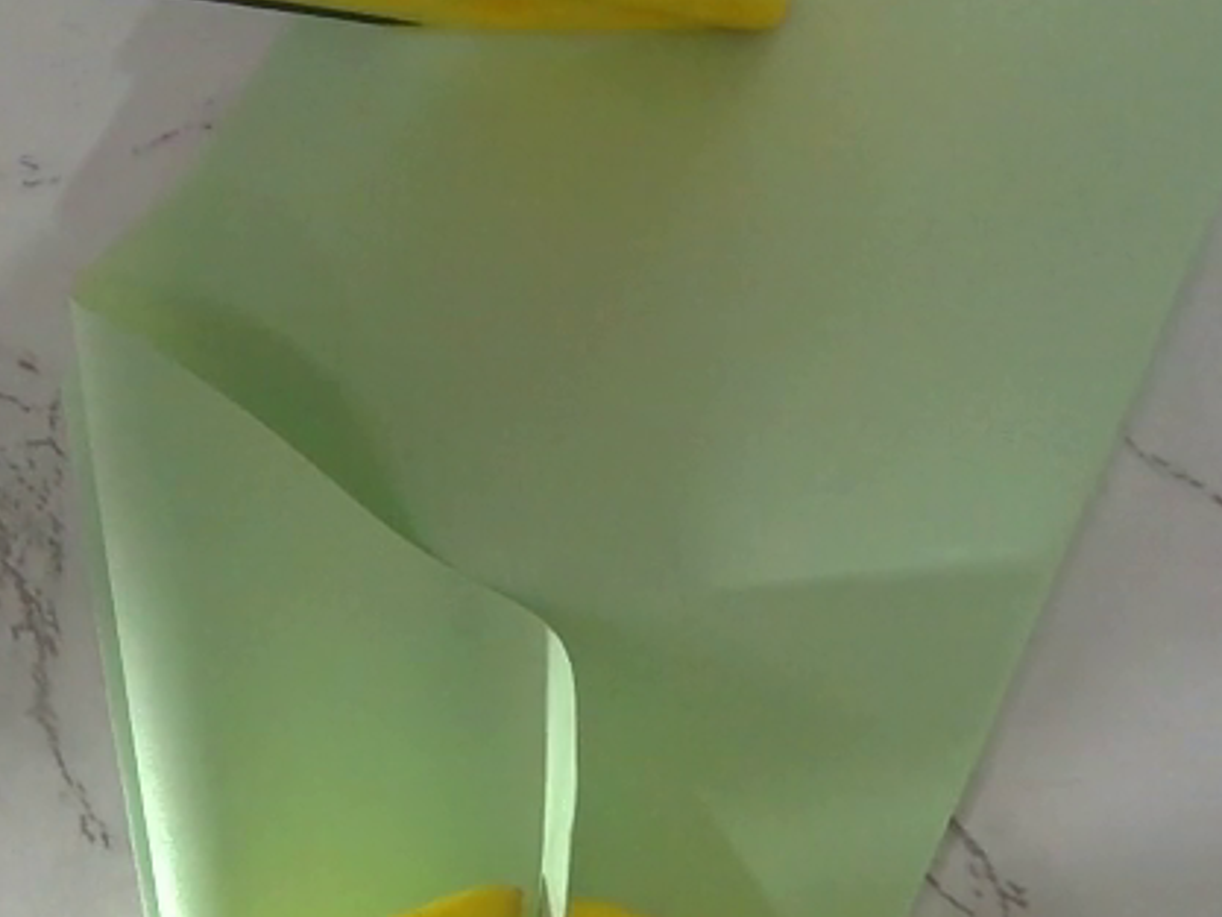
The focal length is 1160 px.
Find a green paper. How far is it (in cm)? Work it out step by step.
Location: (725, 358)
Edge pixels: (83, 400), (1132, 395)
Apparent size = √((1132 - 83)² + (400 - 395)²) = 1049 px
True size ≈ 10.3 cm
Depth = focal length × true size / apparent size = 1160 × 10.3 / 1049 = 11.4 cm
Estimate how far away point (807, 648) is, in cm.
10.0
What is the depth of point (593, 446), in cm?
10.9
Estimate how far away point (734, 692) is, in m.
0.100
